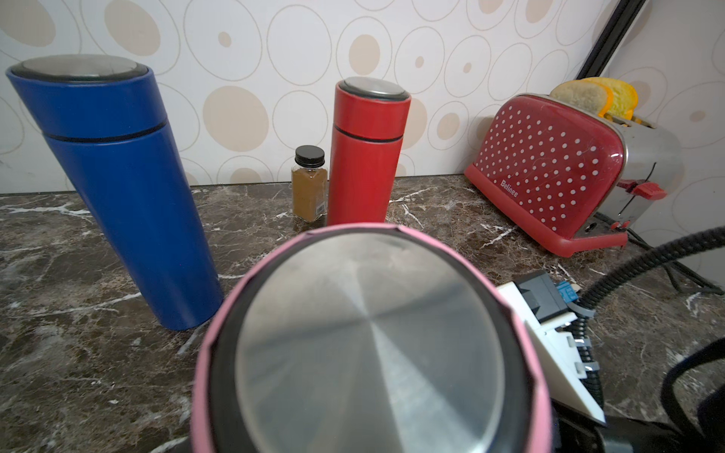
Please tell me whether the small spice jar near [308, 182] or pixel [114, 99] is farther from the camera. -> the small spice jar near [308, 182]
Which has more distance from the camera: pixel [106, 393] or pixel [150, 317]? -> pixel [150, 317]
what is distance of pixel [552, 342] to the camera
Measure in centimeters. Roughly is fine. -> approximately 18 cm
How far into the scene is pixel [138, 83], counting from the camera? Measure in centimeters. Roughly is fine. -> approximately 15 cm
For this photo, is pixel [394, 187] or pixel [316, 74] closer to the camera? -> pixel [316, 74]
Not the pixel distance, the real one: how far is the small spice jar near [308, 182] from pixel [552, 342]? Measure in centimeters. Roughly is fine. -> approximately 32 cm
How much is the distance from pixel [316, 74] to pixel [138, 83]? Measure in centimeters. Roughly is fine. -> approximately 34 cm
